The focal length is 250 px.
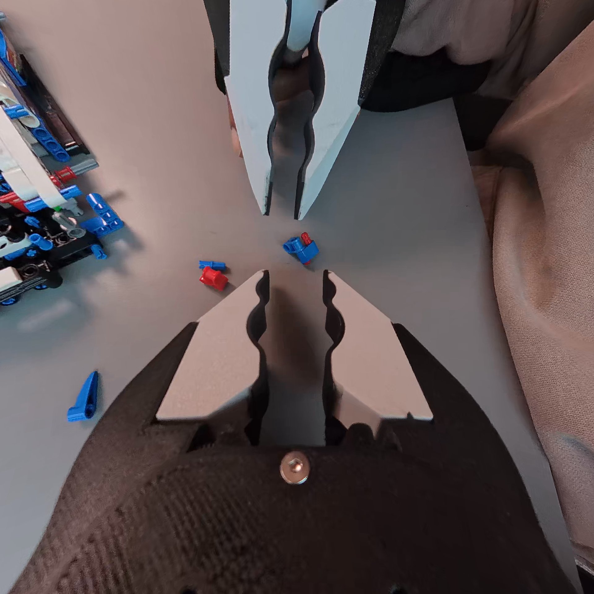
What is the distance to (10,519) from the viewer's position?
4.31 inches

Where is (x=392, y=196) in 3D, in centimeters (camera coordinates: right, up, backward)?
(7.6, 7.9, -19.7)

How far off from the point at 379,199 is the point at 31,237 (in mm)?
215

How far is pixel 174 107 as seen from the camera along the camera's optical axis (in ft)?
0.641

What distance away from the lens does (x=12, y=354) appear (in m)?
0.129

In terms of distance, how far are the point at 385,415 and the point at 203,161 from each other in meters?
0.199

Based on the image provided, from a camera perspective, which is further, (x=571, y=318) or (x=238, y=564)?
(x=571, y=318)

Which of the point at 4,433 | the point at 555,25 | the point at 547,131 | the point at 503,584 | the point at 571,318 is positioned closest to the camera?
the point at 503,584

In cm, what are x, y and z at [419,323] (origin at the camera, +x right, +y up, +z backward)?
(8.1, -1.8, -16.6)

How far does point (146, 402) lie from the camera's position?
2.60 inches

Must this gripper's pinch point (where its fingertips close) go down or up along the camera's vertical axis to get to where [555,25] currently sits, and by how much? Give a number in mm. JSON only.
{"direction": "up", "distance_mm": 213}

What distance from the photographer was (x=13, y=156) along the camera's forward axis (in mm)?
122

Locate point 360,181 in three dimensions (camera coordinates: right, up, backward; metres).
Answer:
(0.050, 0.091, -0.197)

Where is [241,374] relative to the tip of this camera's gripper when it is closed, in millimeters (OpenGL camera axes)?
(-17, -37, 79)

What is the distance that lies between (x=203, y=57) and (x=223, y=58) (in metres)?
0.151

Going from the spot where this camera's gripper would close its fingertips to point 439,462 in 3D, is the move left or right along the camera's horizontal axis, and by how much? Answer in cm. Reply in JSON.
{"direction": "right", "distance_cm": 3.1}

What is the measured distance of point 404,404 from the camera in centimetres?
6.6

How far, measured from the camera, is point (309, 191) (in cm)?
14.2

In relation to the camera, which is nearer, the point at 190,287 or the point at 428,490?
the point at 428,490

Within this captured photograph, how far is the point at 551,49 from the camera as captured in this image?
220mm

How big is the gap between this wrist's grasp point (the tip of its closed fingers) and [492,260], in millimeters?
154

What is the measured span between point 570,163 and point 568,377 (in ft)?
0.403

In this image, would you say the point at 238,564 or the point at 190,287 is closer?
the point at 238,564

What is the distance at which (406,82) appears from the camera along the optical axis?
0.704ft

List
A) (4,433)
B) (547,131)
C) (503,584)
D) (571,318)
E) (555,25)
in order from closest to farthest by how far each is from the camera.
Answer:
(503,584) < (4,433) < (571,318) < (547,131) < (555,25)

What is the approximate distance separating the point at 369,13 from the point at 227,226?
0.423 ft

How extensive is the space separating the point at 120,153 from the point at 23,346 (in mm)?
136
